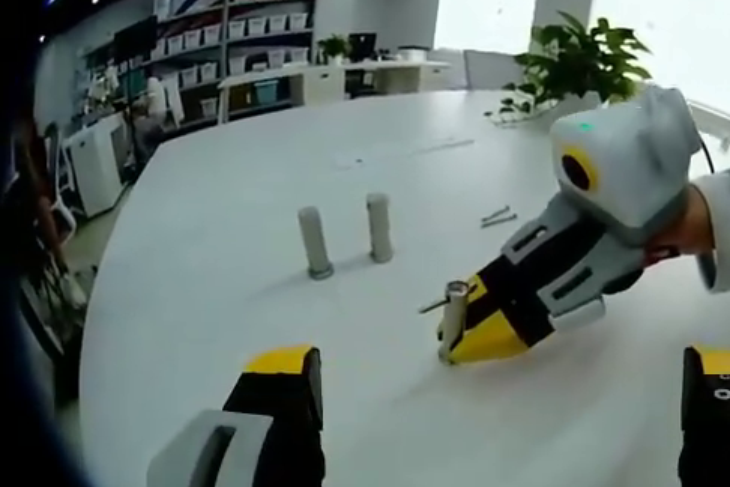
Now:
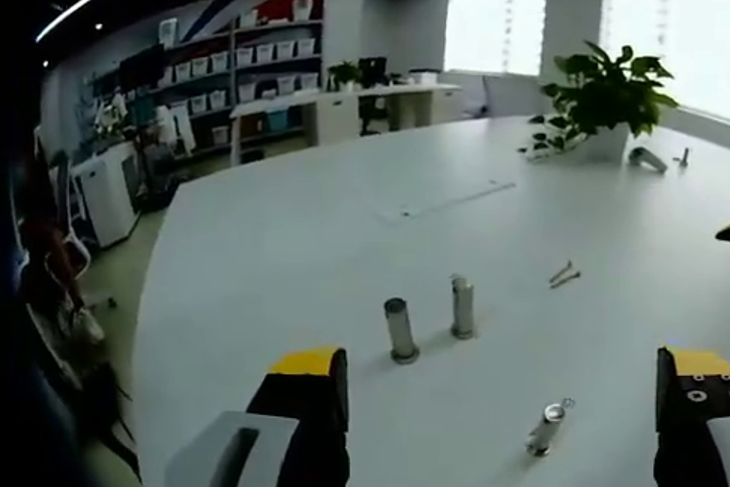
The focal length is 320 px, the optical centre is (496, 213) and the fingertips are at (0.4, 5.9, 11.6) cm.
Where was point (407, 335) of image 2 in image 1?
[322, 252]
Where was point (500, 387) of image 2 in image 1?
[405, 305]
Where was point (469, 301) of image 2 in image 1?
[382, 219]
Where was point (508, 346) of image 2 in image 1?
[423, 271]
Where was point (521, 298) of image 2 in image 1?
[450, 232]
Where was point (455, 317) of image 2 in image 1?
[372, 241]
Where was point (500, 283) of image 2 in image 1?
[432, 220]
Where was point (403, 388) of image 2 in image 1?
[312, 300]
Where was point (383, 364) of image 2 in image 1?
[299, 279]
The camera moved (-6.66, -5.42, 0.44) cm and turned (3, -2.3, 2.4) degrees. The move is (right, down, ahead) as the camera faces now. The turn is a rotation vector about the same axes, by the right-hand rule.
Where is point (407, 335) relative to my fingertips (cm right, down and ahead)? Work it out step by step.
Match in image 1: (322, 252)
Lens distortion: too large to triangulate
Depth by eye ≈ 25.2 cm
Right of the camera ≈ -7.6 cm
Down from the camera ≈ 10.4 cm
Offset = (right, down, depth) - fingertips = (-7.6, 10.4, 25.2) - (0.4, 5.9, 11.6) = (-8.0, 4.5, 13.6) cm
Is that point where the fingertips would close? no
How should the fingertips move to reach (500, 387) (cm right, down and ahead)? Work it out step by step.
Match in image 1: (405, 305)
Lens distortion: too large to triangulate
Depth by eye ≈ 24.6 cm
Right of the camera ≈ 0.4 cm
Down from the camera ≈ 14.9 cm
Offset = (right, down, depth) - fingertips = (0.4, 14.9, 24.6) - (0.4, 5.9, 11.6) = (0.0, 9.0, 13.0) cm
Is that point where the fingertips would close? no
